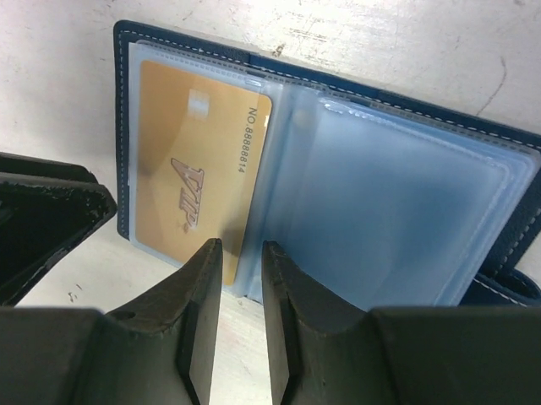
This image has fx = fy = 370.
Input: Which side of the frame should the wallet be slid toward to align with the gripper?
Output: Left.
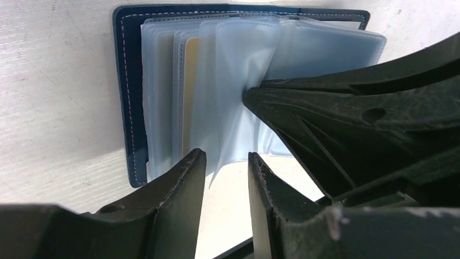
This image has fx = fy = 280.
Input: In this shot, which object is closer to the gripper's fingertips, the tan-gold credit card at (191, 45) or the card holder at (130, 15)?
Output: The tan-gold credit card.
